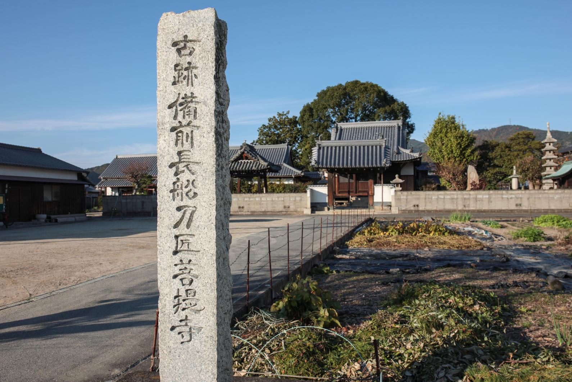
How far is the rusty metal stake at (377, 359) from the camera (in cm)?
289.8
